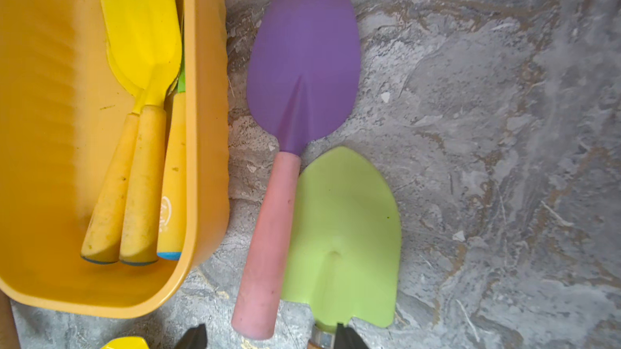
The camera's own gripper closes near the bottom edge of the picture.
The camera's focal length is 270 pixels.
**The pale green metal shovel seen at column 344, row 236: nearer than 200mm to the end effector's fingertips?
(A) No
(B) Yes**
B

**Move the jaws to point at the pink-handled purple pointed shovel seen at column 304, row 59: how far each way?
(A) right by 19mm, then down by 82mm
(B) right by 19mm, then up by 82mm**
B

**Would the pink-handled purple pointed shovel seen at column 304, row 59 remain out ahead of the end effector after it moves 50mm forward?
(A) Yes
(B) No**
A

